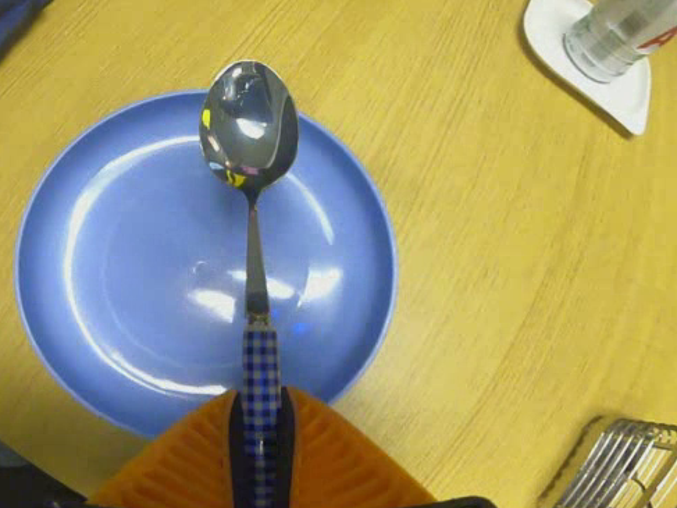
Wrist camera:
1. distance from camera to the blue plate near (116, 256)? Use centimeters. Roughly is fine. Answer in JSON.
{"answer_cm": 21}
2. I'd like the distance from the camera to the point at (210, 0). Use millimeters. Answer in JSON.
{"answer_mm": 257}
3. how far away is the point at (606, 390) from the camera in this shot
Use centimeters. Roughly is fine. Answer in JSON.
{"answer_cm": 27}
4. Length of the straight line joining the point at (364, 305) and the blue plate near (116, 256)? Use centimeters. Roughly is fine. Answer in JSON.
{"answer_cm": 13}
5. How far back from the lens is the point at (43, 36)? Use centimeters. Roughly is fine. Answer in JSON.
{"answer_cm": 23}
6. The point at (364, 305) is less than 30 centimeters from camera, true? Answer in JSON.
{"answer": true}
